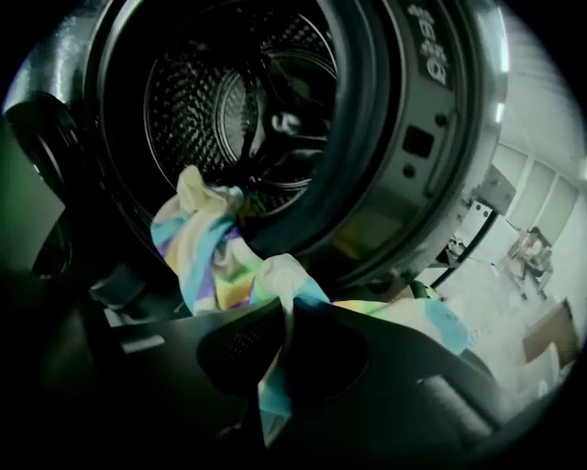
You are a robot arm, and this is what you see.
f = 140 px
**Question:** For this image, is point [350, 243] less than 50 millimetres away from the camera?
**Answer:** No

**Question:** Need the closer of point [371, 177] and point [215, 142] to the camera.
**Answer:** Point [371, 177] is closer.

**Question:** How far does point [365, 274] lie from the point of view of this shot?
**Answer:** Approximately 112 millimetres.

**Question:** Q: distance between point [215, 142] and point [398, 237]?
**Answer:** 614 millimetres or so.

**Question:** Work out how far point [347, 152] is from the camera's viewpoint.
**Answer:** Around 68 millimetres.

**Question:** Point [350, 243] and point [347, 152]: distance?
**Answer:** Roughly 63 millimetres.

